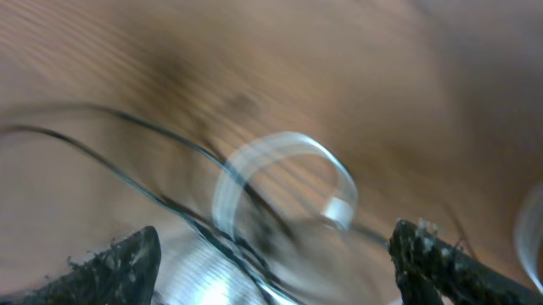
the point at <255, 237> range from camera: 238 mm
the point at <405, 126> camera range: 237 mm
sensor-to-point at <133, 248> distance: 78 mm
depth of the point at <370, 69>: 255 mm
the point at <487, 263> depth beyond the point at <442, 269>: 133 mm
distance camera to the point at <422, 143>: 231 mm
